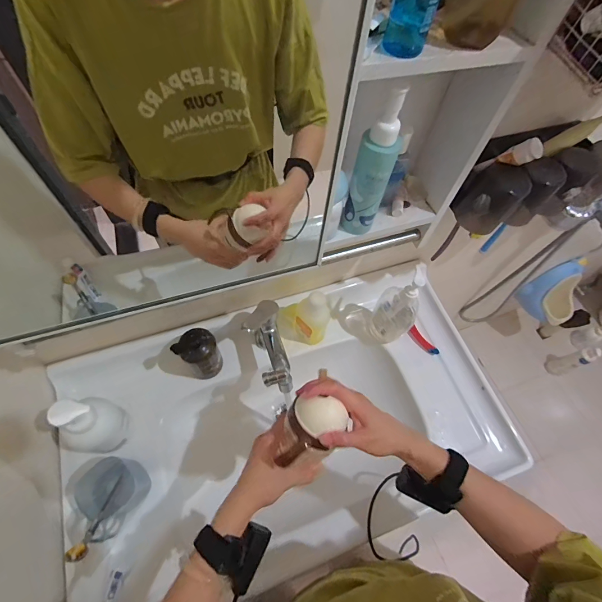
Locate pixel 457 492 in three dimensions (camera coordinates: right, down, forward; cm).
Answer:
(18.5, 22.5, 38.4)

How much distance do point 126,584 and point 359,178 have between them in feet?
2.224

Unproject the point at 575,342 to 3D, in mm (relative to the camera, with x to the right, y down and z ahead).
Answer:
(1383, 211, 1647)

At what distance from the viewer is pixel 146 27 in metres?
0.486

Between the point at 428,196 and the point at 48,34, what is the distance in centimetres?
59.0

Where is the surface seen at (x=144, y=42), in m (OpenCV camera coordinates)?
(-0.238, -0.393, 0.496)

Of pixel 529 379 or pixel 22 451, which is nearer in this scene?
pixel 22 451

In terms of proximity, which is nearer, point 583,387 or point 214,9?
point 214,9

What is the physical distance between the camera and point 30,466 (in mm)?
500

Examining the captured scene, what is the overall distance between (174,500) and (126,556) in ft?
0.315

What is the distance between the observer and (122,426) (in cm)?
54.3

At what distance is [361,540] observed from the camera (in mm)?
550

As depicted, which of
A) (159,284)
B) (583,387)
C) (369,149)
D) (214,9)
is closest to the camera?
(369,149)

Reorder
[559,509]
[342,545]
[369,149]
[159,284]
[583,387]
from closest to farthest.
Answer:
[369,149] → [342,545] → [159,284] → [559,509] → [583,387]

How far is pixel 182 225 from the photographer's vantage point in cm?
59.0

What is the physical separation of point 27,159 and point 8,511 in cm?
70.2

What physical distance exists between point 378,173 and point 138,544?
661 mm

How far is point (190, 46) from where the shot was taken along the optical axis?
0.514m

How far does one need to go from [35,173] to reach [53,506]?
70.3cm

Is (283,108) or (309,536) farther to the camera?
(283,108)

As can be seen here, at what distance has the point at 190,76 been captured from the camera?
542 millimetres

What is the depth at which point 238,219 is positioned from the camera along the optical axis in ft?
1.831

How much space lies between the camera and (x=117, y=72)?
511mm
